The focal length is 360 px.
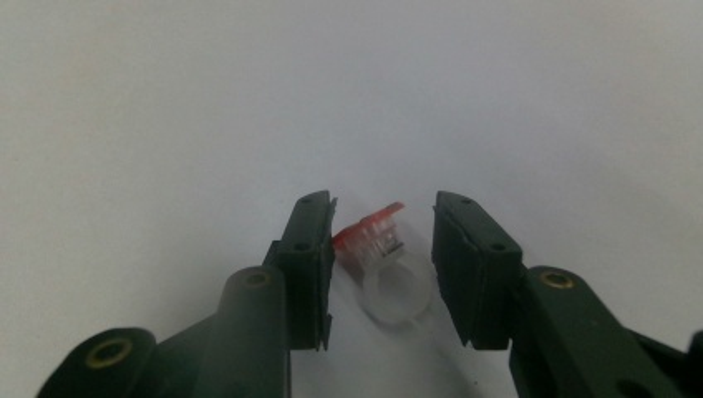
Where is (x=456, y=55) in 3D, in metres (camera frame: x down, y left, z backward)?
(-0.064, -0.048, -0.162)

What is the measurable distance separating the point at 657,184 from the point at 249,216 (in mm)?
143

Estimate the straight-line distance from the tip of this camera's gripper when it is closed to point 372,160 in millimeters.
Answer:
29

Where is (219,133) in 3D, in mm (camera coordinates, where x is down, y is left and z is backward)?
(-25, 51, -139)

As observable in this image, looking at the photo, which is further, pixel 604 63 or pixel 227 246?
pixel 604 63

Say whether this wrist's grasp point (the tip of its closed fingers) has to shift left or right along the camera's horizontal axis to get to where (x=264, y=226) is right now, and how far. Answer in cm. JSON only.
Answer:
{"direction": "left", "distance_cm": 3.7}

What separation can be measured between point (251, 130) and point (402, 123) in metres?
0.06

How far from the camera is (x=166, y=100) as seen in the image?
149 millimetres

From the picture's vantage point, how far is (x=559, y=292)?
2.43 inches

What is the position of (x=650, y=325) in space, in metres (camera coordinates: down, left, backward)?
(0.037, -0.086, -0.103)

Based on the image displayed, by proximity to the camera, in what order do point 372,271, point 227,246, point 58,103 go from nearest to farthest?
point 372,271 → point 227,246 → point 58,103

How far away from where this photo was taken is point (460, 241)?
76mm

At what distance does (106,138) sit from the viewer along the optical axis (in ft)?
0.45

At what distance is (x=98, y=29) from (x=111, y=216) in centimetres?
10.9

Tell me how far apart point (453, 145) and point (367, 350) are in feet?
0.26

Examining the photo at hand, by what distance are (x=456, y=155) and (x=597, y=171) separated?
0.05m

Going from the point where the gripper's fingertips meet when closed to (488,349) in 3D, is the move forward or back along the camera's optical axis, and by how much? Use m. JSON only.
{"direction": "back", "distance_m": 0.042}

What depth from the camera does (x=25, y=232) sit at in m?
0.12

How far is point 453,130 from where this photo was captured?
0.14 meters

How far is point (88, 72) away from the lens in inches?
6.20

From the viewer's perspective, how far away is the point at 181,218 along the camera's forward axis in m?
0.12

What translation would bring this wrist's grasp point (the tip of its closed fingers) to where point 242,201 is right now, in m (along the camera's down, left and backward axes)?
(-0.006, 0.046, -0.012)

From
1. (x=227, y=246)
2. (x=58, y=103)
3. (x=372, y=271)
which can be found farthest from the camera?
(x=58, y=103)

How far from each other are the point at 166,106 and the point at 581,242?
161 mm

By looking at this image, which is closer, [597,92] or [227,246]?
[227,246]

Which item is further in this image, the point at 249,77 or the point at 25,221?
the point at 249,77

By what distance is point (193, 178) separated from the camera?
5.09 inches
